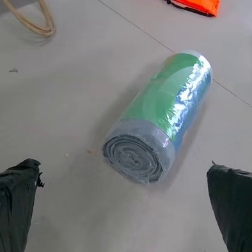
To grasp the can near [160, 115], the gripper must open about 5.1 cm.
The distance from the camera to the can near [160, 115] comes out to 19.0 cm.
